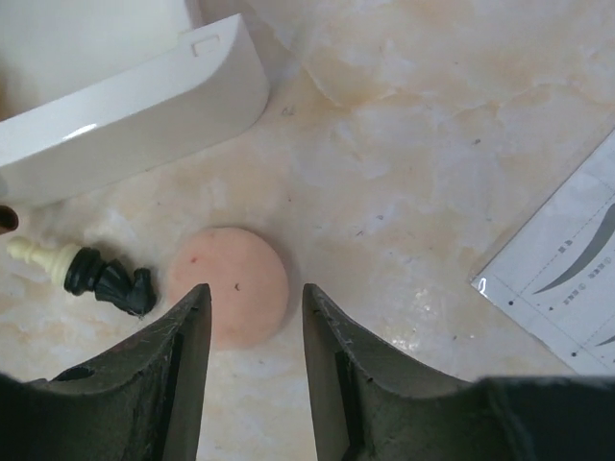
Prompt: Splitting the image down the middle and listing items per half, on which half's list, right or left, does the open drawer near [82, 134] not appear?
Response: right

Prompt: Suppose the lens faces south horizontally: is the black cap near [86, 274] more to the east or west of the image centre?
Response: east

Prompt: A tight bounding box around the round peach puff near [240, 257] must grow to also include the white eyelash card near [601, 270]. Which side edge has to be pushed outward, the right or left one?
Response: right

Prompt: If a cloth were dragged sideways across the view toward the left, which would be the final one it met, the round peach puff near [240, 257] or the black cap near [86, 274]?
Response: the black cap

